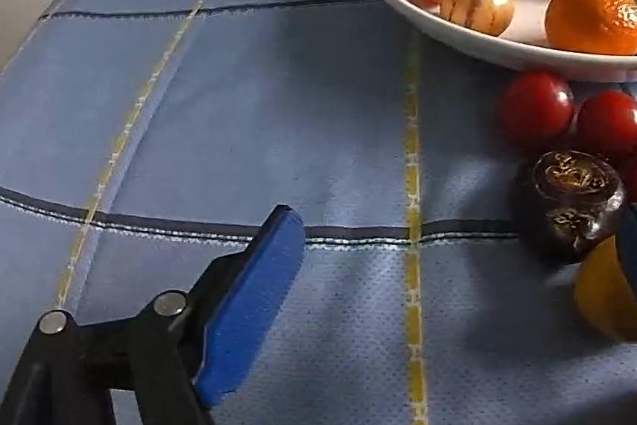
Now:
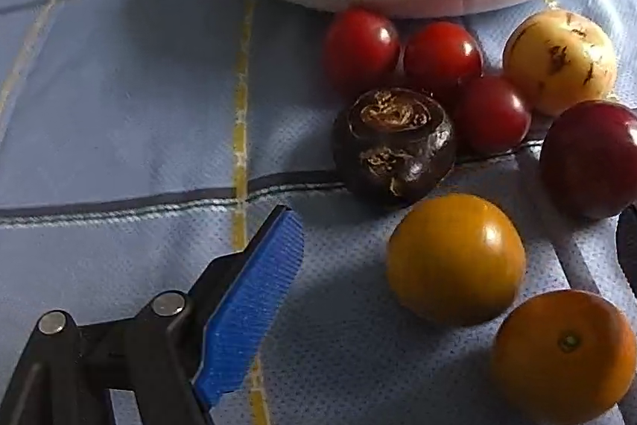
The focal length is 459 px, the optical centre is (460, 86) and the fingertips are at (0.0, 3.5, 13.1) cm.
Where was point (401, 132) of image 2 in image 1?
[583, 194]
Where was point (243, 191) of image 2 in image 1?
[416, 233]
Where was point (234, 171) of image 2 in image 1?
[407, 212]
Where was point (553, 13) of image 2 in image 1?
out of view
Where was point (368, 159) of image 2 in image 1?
[554, 218]
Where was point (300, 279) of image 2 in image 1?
[473, 320]
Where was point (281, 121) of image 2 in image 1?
[456, 169]
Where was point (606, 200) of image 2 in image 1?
out of view
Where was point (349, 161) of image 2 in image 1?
[533, 217]
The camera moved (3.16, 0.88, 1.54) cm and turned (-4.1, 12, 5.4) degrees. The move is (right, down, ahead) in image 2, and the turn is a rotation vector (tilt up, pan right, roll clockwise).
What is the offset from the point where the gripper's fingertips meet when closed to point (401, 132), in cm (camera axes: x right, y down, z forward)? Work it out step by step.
Match in image 1: (583, 194)
Lens distortion: small
With the camera's turn undone = (583, 194) rotated by (4.1, -12, -5.4) degrees = (491, 150)
Parallax in x = 491 - 401 = 90 px
Pixels from centre = 491 - 460 = 31 px
Depth = (focal length · move right - pixels from centre · move ahead) / parallax = (459 · 3.16 - 31 · 1.54) / 90 = (1450.44 - 47.74) / 90 = 1402.7 / 90 = 15.6 cm
Right of the camera = (x - centre x) · depth / focal length = (401 - 460) · 15.6 / 459 = -2.0 cm
Down from the camera = (y - centre y) · depth / focal length = (132 - 86) · 15.6 / 459 = 1.6 cm
From the fingertips = (right, down, depth) - fingertips = (-2.0, 1.6, 15.6) - (0.0, 3.5, 13.1) = (-2.0, -1.9, 2.5) cm
Would closing now pinch that exact spot? no
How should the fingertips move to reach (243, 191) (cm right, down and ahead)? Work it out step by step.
Match in image 1: (416, 233)
Lens distortion: too large to triangulate
Depth by eye ≈ 14.8 cm
Right of the camera ≈ -7.8 cm
Down from the camera ≈ 3.8 cm
From the fingertips = (right, down, depth) - fingertips = (-7.8, 3.8, 14.8) - (0.0, 3.5, 13.1) = (-7.8, 0.3, 1.7) cm
Would closing now pinch that exact spot? no
